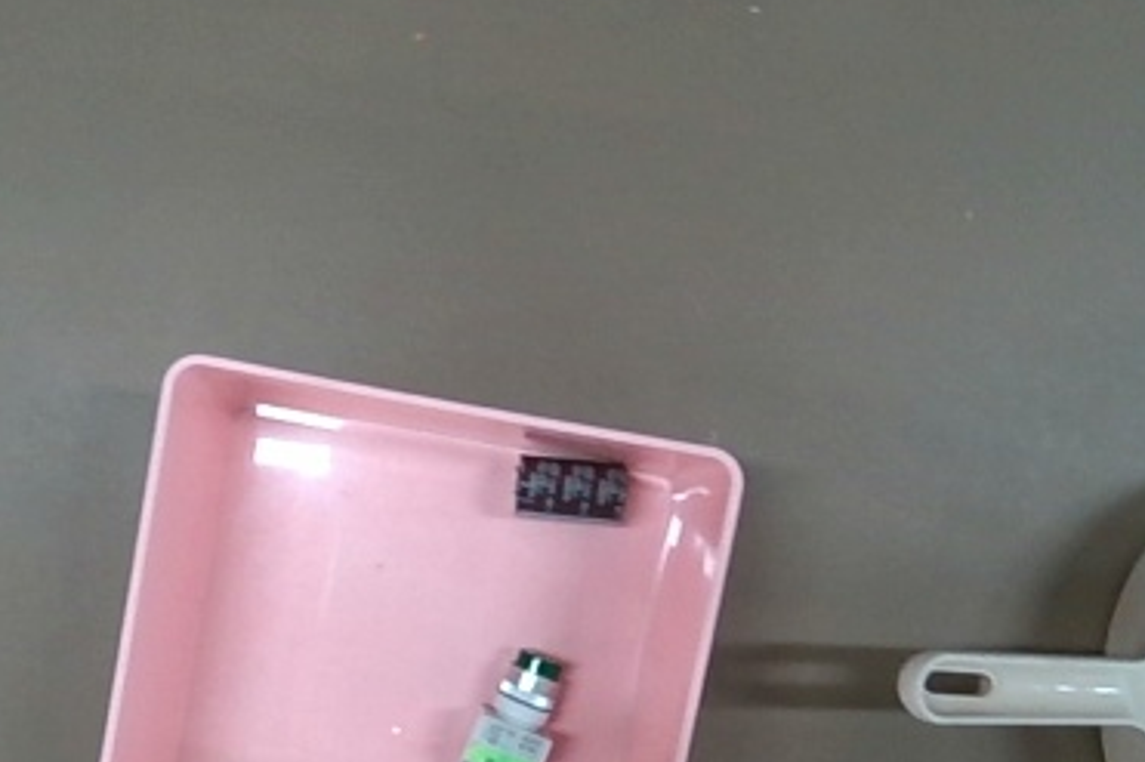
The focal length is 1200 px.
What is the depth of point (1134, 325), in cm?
59.0
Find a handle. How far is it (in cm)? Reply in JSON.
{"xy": [945, 683], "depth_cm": 59.9}
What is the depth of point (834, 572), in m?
0.596
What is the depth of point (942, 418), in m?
0.593
